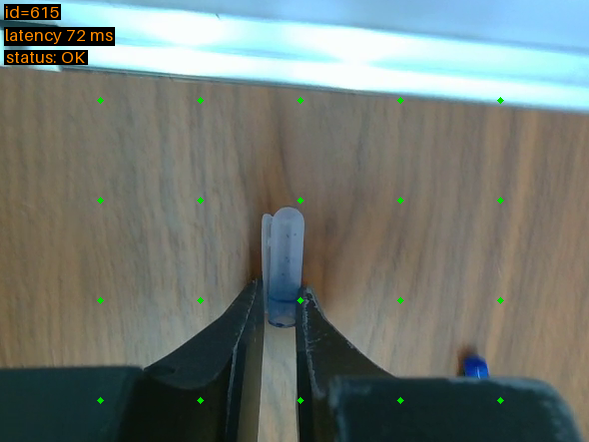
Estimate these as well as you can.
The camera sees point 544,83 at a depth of 14.1 cm.
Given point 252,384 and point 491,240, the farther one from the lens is point 491,240.
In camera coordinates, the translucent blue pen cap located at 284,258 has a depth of 13.9 cm.
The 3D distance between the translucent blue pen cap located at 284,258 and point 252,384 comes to 4.8 cm.
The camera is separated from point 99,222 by 14.4 cm.
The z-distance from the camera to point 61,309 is 14.9 cm.
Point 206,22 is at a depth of 13.5 cm.
